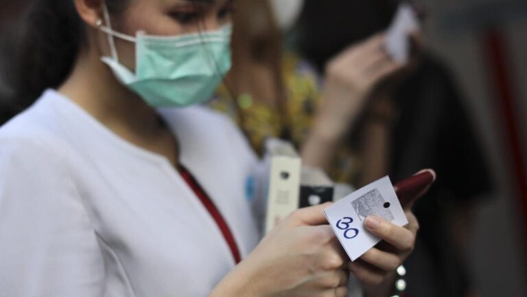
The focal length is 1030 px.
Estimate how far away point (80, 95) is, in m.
1.12
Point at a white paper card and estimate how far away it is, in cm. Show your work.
Position in the image: (358, 213)
Opposite edges: (338, 239), (392, 189)
Size in the image = √((392 - 338)² + (239 - 189)²) = 74 px
Actual size ≈ 7.0 cm
Distance from the camera = focal length · actual size / size in the image = 1030 · 7.0 / 74 = 97.4 cm
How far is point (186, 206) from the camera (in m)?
1.12
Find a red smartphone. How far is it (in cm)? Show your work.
Position in the image: (414, 187)
Opposite edges: (399, 199), (434, 171)
Size in the image = √((434 - 399)² + (199 - 171)²) = 45 px
Actual size ≈ 4.5 cm
Distance from the camera = focal length · actual size / size in the image = 1030 · 4.5 / 45 = 103.0 cm
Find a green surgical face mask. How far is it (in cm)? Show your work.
Position in the image: (173, 64)
Opposite edges: (101, 59), (229, 67)
Size in the image = √((229 - 101)² + (67 - 59)²) = 128 px
Actual size ≈ 13.9 cm
Distance from the camera = focal length · actual size / size in the image = 1030 · 13.9 / 128 = 111.9 cm
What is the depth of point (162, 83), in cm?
112.2
